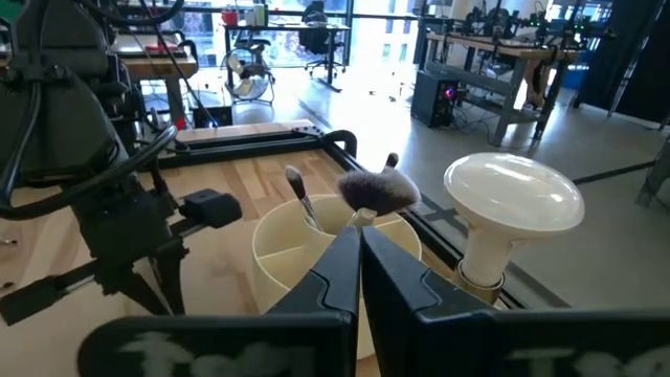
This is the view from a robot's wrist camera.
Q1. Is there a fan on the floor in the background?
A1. Yes, there is a fan standing on the floor in the background.

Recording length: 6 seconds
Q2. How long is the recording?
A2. The recording is 6 seconds long.

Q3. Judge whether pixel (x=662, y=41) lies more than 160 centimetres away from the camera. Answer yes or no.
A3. Yes

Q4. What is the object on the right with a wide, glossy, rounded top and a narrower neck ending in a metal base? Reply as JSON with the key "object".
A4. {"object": "light bulb"}

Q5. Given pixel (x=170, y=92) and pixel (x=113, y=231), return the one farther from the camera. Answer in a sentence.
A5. My answer is pixel (x=170, y=92).

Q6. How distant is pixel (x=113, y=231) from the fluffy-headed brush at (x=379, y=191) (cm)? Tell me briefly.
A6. About 20.8 centimetres.

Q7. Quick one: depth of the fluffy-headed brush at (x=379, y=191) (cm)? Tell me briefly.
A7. 25.8 centimetres.

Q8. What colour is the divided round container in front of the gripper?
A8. The container is cream.

